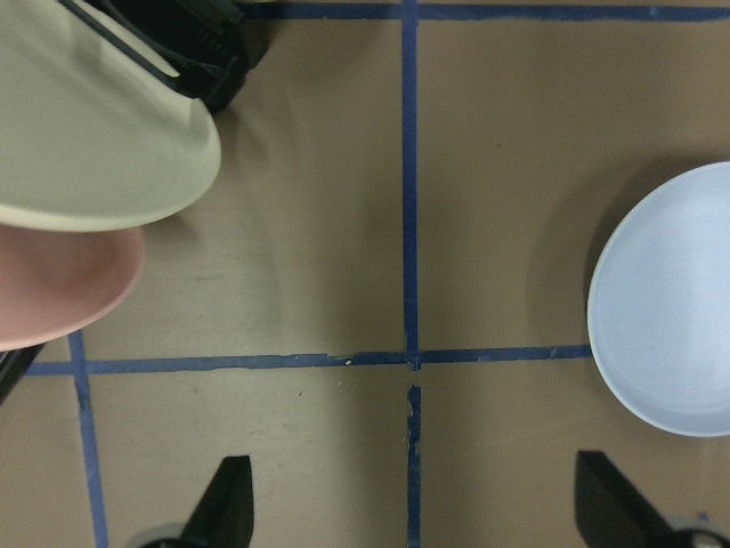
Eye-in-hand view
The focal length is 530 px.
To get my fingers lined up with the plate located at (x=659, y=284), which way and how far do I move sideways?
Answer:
Right: 200 millimeters.
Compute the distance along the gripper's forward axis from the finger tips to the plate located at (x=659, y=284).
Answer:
234 millimeters.
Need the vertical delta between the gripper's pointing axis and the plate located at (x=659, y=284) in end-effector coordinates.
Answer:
Up: 25 millimeters.
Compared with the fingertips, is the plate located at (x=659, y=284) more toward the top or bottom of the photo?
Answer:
Top.
